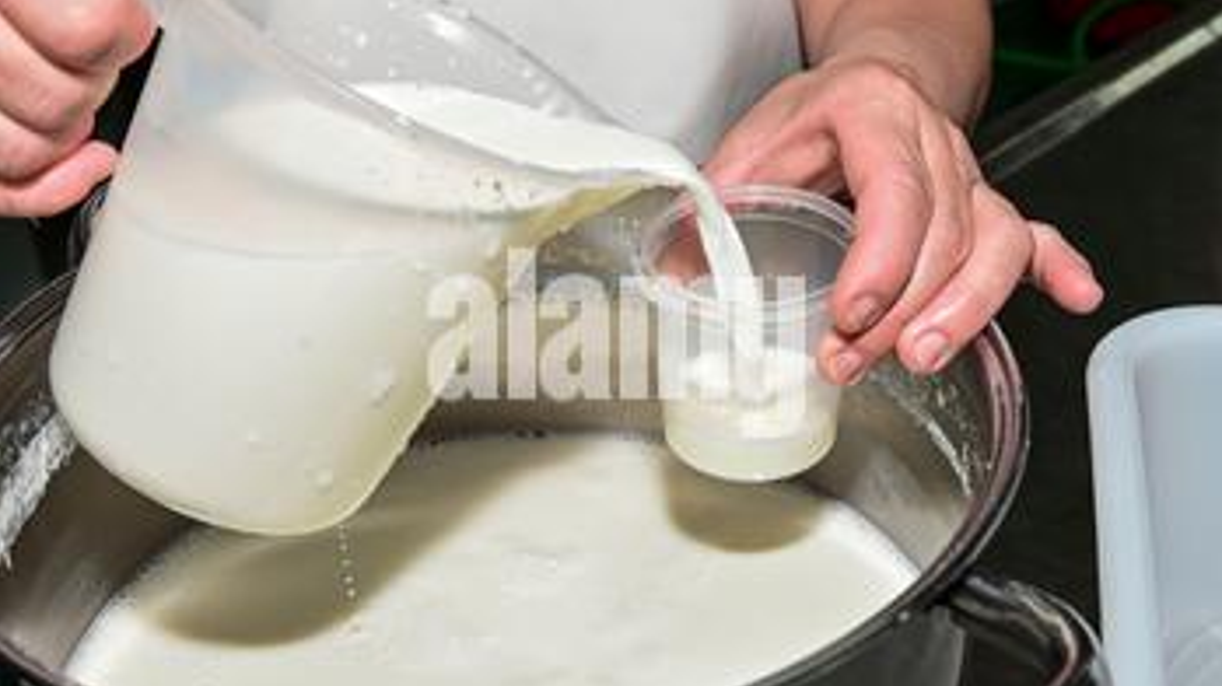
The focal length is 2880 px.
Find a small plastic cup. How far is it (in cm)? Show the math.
Position in the image: (712, 355)
Endpoints: (744, 481), (751, 187)
Size in the image = sqrt((751 - 744)^2 + (481 - 187)^2) = 294 px
Actual size: about 9.9 cm
Distance from the camera = focal length * actual size / size in the image = 2880 * 9.9 / 294 = 97.0 cm
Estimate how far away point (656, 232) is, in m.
0.966
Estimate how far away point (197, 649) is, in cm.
100.4
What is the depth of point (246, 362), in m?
0.846
